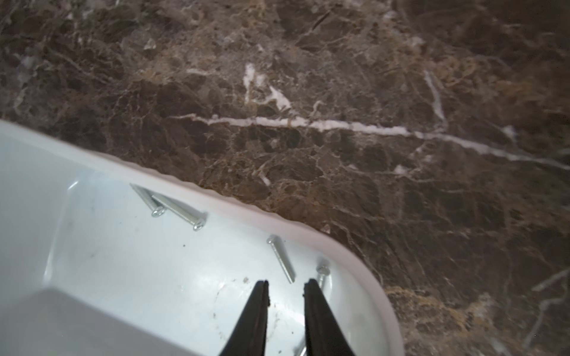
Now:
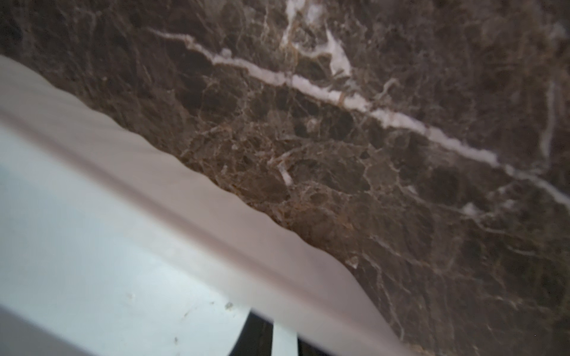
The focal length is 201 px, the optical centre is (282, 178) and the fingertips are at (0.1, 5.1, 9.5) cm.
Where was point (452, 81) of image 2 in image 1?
[357, 91]
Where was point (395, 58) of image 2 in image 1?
[315, 89]
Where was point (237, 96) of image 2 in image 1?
[225, 139]
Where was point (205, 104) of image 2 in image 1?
[208, 149]
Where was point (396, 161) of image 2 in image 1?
[335, 151]
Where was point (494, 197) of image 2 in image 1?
[415, 156]
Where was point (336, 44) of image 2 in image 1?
[277, 92]
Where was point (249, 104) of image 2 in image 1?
[233, 142]
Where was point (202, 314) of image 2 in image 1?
[228, 290]
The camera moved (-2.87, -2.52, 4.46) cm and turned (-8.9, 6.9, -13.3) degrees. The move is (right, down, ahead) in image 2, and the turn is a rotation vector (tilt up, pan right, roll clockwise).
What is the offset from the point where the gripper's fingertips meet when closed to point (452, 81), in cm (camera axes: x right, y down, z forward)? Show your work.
In image 1: (357, 91)
Lens distortion: small
Corrected for the turn = (357, 91) rotated by (8.9, -6.9, 13.3) degrees = (357, 74)
Parallax in x = 357 - 452 = -95 px
Pixels from centre = 357 - 282 = 75 px
Depth = (focal length * move right - pixels from centre * move ahead) / parallax = (201 * (-2.87) - 75 * 4.46) / (-95) = (-576.87 - 334.5) / (-95) = -911.37 / (-95) = 9.6 cm
Right of the camera: about 8.2 cm
Down from the camera: about -4.4 cm
Offset = (right, down, depth) - fingertips = (8.2, -4.4, 9.6) - (0.1, 5.1, 9.5) = (8.1, -9.5, 0.1) cm
Would the fingertips close on that exact spot? no
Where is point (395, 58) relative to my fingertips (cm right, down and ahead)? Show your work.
In image 1: (315, 89)
Lens distortion: small
Corrected for the turn = (315, 89) rotated by (8.9, -6.9, 13.3) degrees = (317, 59)
Parallax in x = 317 - 395 = -78 px
Pixels from centre = 317 - 282 = 35 px
Depth = (focal length * move right - pixels from centre * move ahead) / parallax = (201 * (-2.87) - 35 * 4.46) / (-78) = (-576.87 - 156.1) / (-78) = -732.97 / (-78) = 9.4 cm
Right of the camera: about 5.3 cm
Down from the camera: about -5.3 cm
Offset = (right, down, depth) - fingertips = (5.3, -5.3, 9.4) - (0.1, 5.1, 9.5) = (5.2, -10.4, -0.1) cm
Would the fingertips close on that exact spot? no
